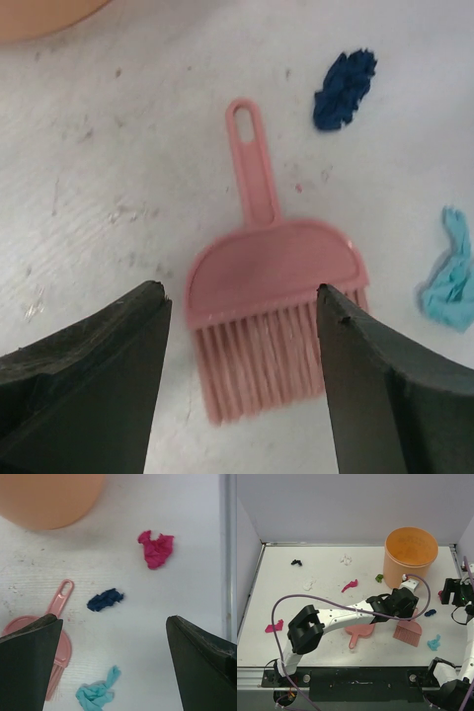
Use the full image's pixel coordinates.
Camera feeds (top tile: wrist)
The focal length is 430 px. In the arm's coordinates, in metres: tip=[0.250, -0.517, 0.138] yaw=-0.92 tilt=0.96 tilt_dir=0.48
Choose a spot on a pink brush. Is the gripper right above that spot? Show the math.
Pink brush: at (272, 267)
Where the gripper would land: (202, 279)
Offset right in the image ≈ 0.044 m
Offset up in the image ≈ 0.008 m
Image right, in the arm's axes = (cos(yaw), sin(yaw)) = (cos(-0.92), sin(-0.92)) = (0.606, -0.796)
Image up, in the arm's axes = (-sin(yaw), cos(yaw)) = (0.796, 0.606)
Move = offset right * image right + offset up * image up = 0.044 * (0.606, -0.796) + 0.008 * (0.796, 0.606) = (0.033, -0.030) m
New position = tip + move = (0.250, -0.517) + (0.033, -0.030) = (0.283, -0.547) m
Length of the move = sqrt(0.033^2 + (-0.030)^2) = 0.045 m
Lined up (within 0.02 m)? 0.045 >= 0.02, so no
